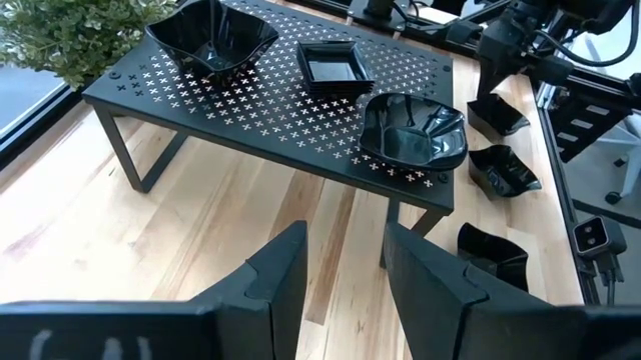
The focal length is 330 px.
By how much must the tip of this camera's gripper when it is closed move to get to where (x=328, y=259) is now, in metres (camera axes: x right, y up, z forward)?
(-0.004, -0.071, 0.273)

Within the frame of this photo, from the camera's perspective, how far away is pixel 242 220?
0.392 m

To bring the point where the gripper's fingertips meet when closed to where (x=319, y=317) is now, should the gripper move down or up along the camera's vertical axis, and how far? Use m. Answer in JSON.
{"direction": "down", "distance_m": 0.124}

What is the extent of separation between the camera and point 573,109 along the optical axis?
2.409 ft

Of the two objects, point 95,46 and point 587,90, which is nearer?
point 95,46

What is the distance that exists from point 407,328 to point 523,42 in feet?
1.649

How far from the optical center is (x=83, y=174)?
388mm

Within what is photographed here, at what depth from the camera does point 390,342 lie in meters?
0.340

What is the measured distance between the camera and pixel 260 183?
1.402 feet

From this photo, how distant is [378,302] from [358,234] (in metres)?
0.085

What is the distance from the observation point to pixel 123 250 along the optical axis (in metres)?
0.346

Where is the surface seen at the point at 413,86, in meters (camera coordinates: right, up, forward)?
(0.098, 0.105, 0.351)

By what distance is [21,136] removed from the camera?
0.386 m

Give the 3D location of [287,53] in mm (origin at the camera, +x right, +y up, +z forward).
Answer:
(-37, 139, 346)

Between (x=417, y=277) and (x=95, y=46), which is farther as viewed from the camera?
(x=95, y=46)

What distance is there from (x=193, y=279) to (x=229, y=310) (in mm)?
343

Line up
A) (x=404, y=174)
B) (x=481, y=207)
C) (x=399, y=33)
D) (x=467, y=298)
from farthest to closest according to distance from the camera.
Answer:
(x=399, y=33), (x=481, y=207), (x=404, y=174), (x=467, y=298)

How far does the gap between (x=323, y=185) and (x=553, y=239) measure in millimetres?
338

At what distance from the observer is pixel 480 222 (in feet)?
1.487

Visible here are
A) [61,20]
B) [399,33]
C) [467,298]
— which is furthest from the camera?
[399,33]

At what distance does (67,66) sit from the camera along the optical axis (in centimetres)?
31.6

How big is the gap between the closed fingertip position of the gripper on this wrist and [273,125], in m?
0.194

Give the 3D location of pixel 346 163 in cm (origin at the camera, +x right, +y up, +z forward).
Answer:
(2.0, 1.6, 27.2)

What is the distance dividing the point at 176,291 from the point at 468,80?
643mm

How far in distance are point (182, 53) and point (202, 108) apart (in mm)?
46

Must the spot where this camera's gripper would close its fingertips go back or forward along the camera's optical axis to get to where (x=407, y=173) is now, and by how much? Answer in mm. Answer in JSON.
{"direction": "forward", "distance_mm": 167}
